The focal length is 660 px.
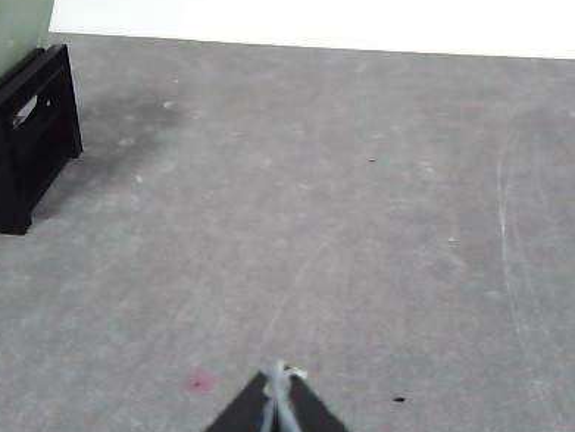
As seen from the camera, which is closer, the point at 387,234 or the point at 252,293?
the point at 252,293

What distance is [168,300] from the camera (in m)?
0.34

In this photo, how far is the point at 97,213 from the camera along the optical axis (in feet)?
1.35

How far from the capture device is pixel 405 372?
29.9cm

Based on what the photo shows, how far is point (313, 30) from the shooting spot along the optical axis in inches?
28.47

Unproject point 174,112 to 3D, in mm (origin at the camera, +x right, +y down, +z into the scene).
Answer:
(-95, -86, 560)

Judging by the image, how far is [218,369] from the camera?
0.972ft

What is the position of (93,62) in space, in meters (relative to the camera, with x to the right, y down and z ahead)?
(-0.189, -0.149, 0.657)

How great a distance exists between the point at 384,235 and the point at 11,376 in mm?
221

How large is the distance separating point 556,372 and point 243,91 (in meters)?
0.39

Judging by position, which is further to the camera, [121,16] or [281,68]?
[121,16]

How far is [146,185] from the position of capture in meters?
0.45

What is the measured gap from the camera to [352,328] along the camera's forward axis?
325 millimetres

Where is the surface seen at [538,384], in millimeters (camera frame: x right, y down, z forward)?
(113, 76, 295)

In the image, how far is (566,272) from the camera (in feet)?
1.22

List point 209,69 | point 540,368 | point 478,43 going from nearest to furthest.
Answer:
point 540,368 < point 209,69 < point 478,43

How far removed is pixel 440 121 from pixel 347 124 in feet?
0.26

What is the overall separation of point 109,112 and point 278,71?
18.6cm

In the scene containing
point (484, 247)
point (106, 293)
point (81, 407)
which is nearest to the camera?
point (81, 407)

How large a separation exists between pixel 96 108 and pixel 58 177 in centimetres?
12.5

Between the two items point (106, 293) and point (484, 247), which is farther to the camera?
point (484, 247)

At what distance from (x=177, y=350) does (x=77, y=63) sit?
0.43 metres

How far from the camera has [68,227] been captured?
39.8 centimetres
